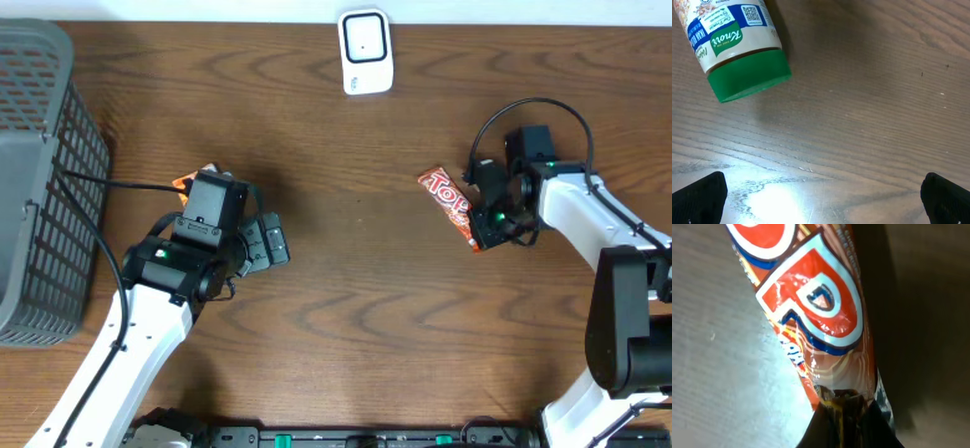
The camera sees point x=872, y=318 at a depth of 9.0 cm.
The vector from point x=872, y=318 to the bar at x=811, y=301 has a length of 3.2 cm.
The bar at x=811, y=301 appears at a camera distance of 7.0 cm.
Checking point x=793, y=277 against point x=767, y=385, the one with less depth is point x=793, y=277.
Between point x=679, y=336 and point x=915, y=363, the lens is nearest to point x=915, y=363.
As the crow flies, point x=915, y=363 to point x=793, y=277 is 6.2 cm.
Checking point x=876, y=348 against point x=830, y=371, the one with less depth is point x=830, y=371.
